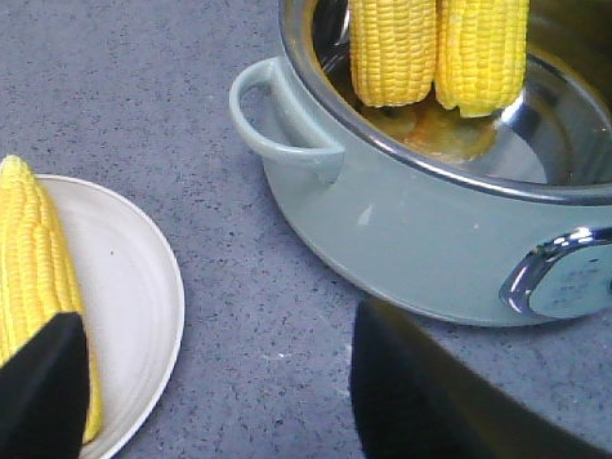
- Which way should the end effector shift to line up with the corn at <31, 276>, left or right?
- left
- how far ahead along the gripper direction is the pot
- approx. 15.2 centimetres
- How far must the arm move sideways so the gripper is aligned with the pot?
- right 12.6 centimetres
